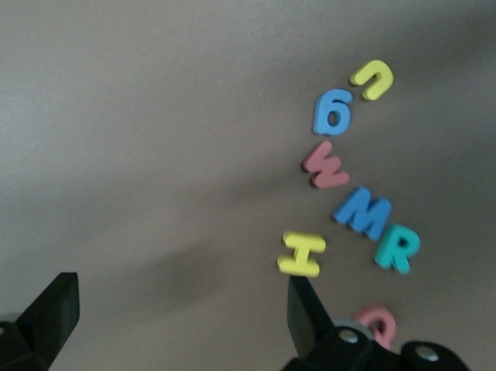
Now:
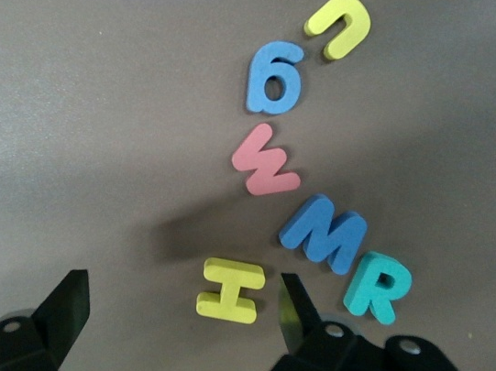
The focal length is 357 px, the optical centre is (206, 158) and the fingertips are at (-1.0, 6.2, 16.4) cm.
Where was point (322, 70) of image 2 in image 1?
[362, 106]
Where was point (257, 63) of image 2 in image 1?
[322, 103]
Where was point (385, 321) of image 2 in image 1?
[403, 272]
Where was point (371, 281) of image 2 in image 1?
[394, 244]
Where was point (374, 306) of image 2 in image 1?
[396, 261]
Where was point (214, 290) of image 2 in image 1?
[290, 254]
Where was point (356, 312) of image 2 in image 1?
[383, 266]
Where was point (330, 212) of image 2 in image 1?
[368, 198]
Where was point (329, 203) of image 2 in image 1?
[367, 193]
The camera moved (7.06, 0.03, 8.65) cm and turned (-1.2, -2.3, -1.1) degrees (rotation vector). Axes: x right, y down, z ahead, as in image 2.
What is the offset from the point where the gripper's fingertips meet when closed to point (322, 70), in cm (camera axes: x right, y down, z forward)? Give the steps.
Same point in image 1: (362, 106)
Lens distortion: small
Without the rotation = (362, 106) rotated by (1.2, 2.3, 1.1) degrees = (381, 101)
Shift in x = 381 - 322 = 59 px
Pixels from centre = 381 - 206 = 175 px
Depth = (focal length * move right - pixels from centre * move ahead) / shift = (357 * 7.06 - 175 * 8.65) / 59 = (2520.42 - 1513.75) / 59 = 1006.67 / 59 = 17.1 cm
Right of the camera = (x - centre x) * depth / focal length = (322 - 206) * 17.1 / 357 = 5.6 cm
Down from the camera = (y - centre y) * depth / focal length = (70 - 158) * 17.1 / 357 = -4.2 cm
From the fingertips = (right, down, depth) - fingertips = (5.6, -4.2, 17.1) - (-1.0, 6.2, 16.4) = (6.6, -10.4, 0.7) cm
Between the fingers? no
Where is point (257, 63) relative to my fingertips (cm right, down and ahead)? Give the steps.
Same point in image 1: (322, 103)
Lens distortion: small
Without the rotation = (322, 103) rotated by (1.2, 2.3, 1.1) degrees = (340, 97)
Shift in x = 340 - 257 = 83 px
Pixels from centre = 340 - 206 = 134 px
Depth = (focal length * move right - pixels from centre * move ahead) / shift = (357 * 7.06 - 134 * 8.65) / 83 = (2520.42 - 1159.1) / 83 = 1361.32 / 83 = 16.4 cm
Right of the camera = (x - centre x) * depth / focal length = (257 - 206) * 16.4 / 357 = 2.3 cm
Down from the camera = (y - centre y) * depth / focal length = (63 - 158) * 16.4 / 357 = -4.4 cm
From the fingertips = (right, down, depth) - fingertips = (2.3, -4.4, 16.4) - (-1.0, 6.2, 16.4) = (3.3, -10.6, 0.0) cm
Between the fingers? no
